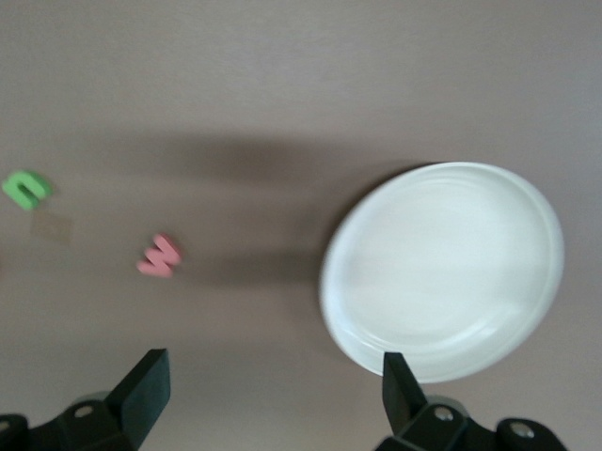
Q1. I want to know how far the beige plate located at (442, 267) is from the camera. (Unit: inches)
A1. I'd estimate 12.4 inches.

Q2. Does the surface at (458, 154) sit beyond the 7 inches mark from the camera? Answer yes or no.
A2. yes

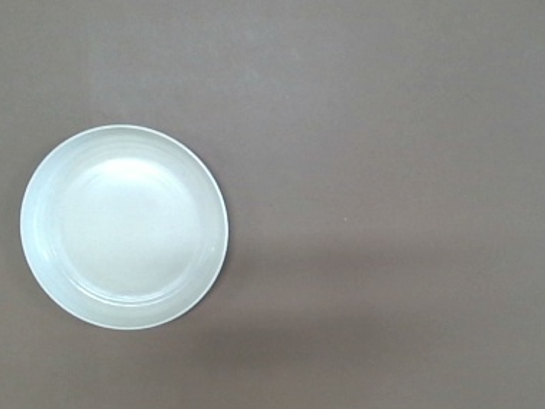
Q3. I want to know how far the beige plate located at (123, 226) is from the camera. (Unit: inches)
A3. I'd estimate 21.7 inches.

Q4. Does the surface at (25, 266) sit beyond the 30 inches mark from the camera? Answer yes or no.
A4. no

